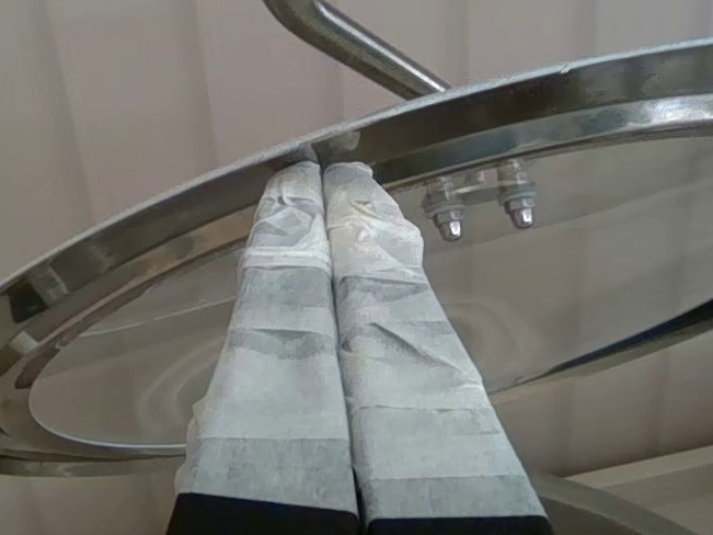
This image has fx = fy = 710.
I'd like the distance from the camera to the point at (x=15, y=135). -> Looking through the camera, the point at (x=15, y=135) is about 0.351 metres away.
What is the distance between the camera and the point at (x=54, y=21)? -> The point at (x=54, y=21) has a depth from the camera of 0.333 metres.
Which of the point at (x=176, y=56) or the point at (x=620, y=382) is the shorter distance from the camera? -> Between the point at (x=620, y=382) and the point at (x=176, y=56), the nearer to the camera turns out to be the point at (x=176, y=56).
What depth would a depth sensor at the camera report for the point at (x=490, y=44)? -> The point at (x=490, y=44) lies at roughly 0.401 metres from the camera.
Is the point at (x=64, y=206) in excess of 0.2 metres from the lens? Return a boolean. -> true
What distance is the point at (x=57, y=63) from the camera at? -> The distance from the camera to the point at (x=57, y=63) is 0.342 metres.
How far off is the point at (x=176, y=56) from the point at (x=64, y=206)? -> The distance from the point at (x=64, y=206) to the point at (x=176, y=56) is 0.103 metres.
